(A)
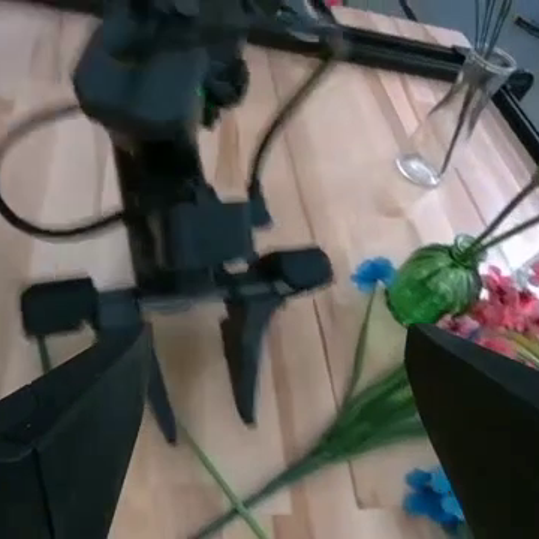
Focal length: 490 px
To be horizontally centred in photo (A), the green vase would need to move left.
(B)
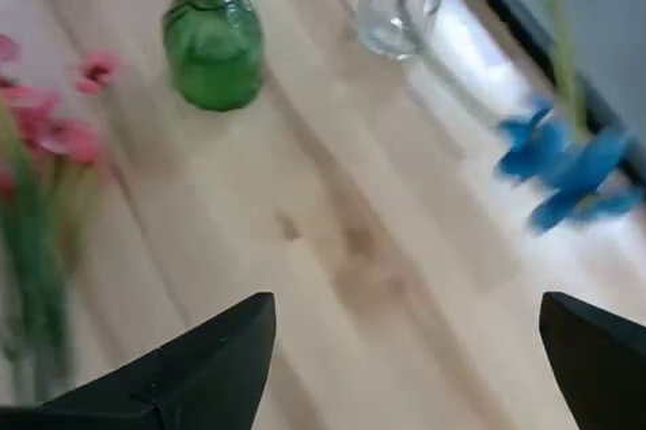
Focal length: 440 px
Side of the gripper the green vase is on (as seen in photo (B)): left
